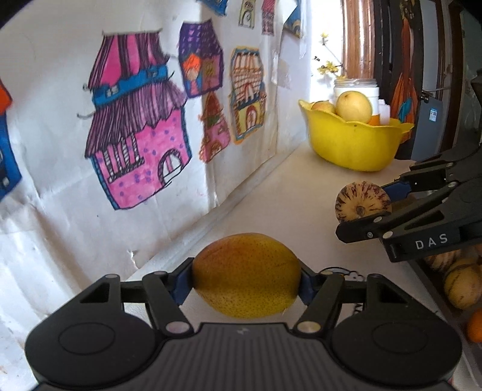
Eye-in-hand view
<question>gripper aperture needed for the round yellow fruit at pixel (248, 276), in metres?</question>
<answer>Roughly 0.059 metres</answer>
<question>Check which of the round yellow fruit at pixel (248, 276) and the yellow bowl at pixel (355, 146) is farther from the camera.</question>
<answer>The yellow bowl</answer>
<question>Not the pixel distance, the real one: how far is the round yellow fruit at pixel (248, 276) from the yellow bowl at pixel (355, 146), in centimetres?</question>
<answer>Roughly 29.2 centimetres</answer>
